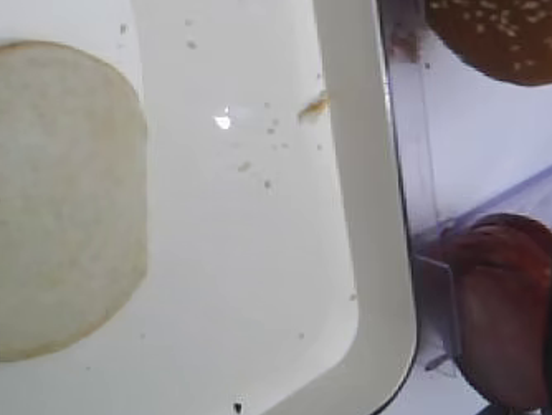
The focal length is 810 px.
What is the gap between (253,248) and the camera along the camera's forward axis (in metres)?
0.296

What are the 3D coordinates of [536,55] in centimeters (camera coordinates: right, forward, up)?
(8.4, 25.9, 4.9)

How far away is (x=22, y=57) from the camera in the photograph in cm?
22.2

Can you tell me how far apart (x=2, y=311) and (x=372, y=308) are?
150 millimetres

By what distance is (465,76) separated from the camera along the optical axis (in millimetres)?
349

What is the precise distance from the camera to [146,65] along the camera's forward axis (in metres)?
0.252

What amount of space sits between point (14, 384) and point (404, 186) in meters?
0.149

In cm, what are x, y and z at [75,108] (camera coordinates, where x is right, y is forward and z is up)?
(-6.0, 24.0, 3.0)

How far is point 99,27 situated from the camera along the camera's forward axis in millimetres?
240

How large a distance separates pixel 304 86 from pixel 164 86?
0.059 metres

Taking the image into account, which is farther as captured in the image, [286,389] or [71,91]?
[286,389]

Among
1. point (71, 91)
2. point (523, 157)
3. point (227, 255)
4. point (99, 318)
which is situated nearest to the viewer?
point (71, 91)

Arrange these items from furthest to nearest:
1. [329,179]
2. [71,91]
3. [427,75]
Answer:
[427,75] > [329,179] > [71,91]

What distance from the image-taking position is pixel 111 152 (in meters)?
0.252

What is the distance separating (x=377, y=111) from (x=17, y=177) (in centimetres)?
12.8

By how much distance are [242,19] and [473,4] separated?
0.252 feet

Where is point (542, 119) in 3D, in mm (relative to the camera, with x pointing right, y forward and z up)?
(128, 390, 42)

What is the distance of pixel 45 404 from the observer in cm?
26.0

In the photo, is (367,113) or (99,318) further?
(367,113)

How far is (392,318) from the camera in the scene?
1.080ft

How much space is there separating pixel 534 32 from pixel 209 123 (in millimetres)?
110

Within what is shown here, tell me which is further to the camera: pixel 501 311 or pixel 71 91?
pixel 501 311

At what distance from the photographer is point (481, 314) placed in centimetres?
31.5
